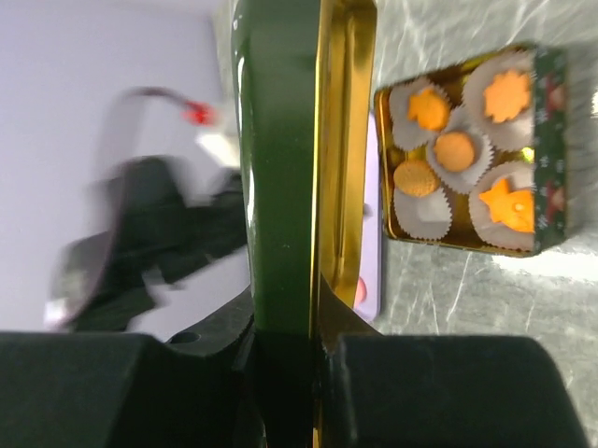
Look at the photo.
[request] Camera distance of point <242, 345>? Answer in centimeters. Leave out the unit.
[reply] 6.5
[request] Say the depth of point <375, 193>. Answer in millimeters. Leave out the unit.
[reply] 498
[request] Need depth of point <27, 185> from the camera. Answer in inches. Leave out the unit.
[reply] 28.2
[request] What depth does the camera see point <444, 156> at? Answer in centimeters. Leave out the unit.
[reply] 37.3
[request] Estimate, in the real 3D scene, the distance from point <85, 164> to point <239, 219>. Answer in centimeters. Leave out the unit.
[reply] 60.0
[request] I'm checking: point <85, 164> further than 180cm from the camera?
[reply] No.
